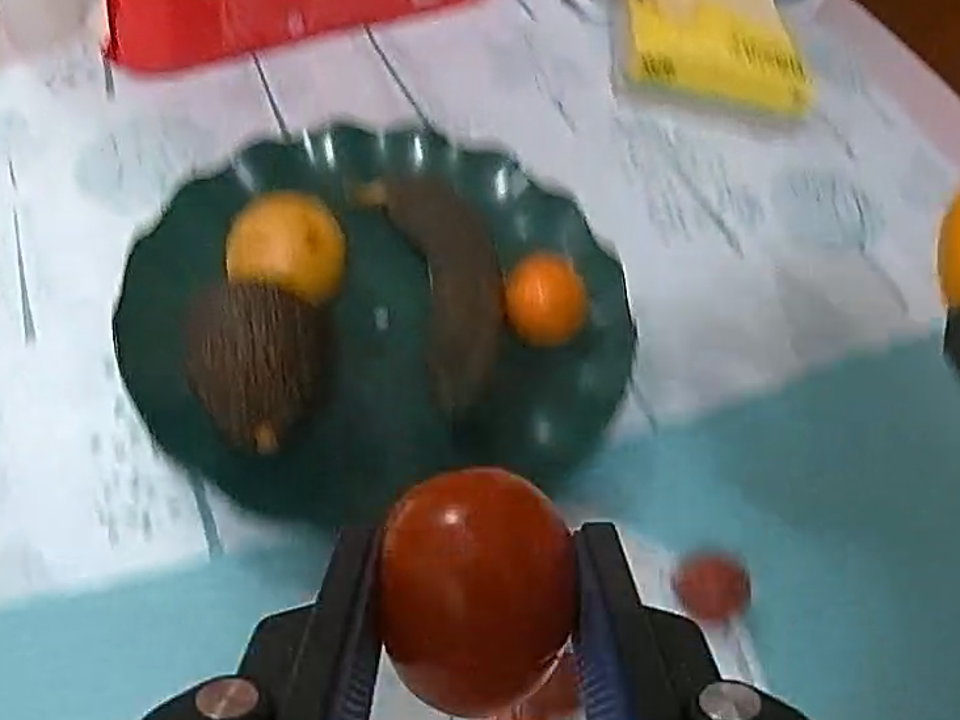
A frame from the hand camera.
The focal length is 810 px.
- Going straight to the small tangerine near (544, 298) from the rough brown avocado, does the wrist move toward the image's right or left side?
1. left 2. right
- 2
- To swap the red tomato near (476, 589) and the rough brown avocado, which way should someone at the camera slide the red tomato near (476, 589), left or right?
1. right 2. left
- 2
- Which side of the yellow-orange citrus, left or right in the camera view, faces away from the dark elongated fruit near (457, 298)?
1. left 2. right
- 1
- A sideways reach starts at the dark elongated fruit near (457, 298) and ends at the yellow-orange citrus. Which image direction is that, right or left?
1. left 2. right
- 1
- If the camera moved only as far as the red tomato near (476, 589) is away, would it still fall short of the yellow-orange citrus?
1. yes 2. no
- 1
- Would the red tomato near (476, 589) need a longer hook than the yellow-orange citrus to pull it in to the camera?
1. yes 2. no
- 2
